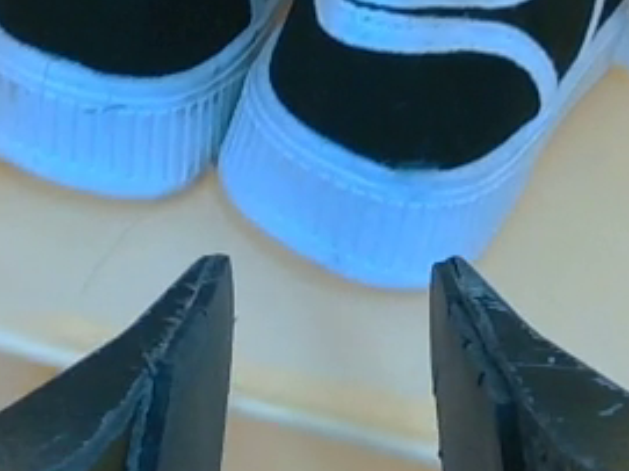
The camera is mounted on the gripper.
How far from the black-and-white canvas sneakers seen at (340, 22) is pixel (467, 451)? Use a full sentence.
Taking depth into account, pixel (467, 451) and the black-and-white canvas sneakers seen at (340, 22) are 11.4 cm apart.

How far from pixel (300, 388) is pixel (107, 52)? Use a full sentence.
Taking depth into account, pixel (107, 52) and pixel (300, 388) are 8.9 cm apart.

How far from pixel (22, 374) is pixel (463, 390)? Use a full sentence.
Taking depth into account, pixel (463, 390) and pixel (22, 374) are 14.5 cm apart.

